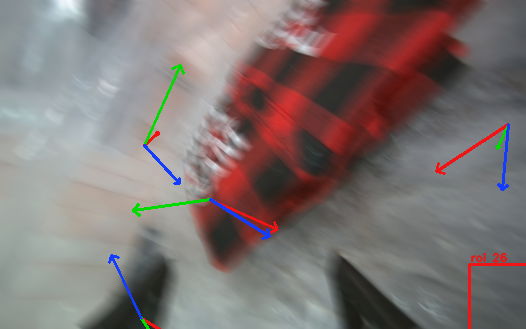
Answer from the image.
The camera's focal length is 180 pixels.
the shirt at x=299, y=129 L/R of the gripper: right
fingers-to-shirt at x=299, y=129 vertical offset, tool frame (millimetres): up: 42
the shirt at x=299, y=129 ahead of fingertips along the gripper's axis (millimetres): 90
